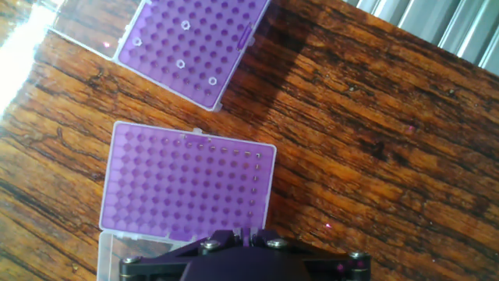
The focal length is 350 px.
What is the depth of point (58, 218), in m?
0.31
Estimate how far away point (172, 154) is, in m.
0.27
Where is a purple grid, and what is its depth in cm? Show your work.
Position in the image: (189, 179)
Edges: (107, 175), (266, 199)
Span in pixels = sqrt((266 - 107)**2 + (199 - 175)**2) = 161 px
Actual span ~ 12.3 cm
Distance = focal length * actual span / span in pixels = 350 * 12.3 / 161 = 26.7 cm
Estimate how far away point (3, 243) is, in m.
0.31
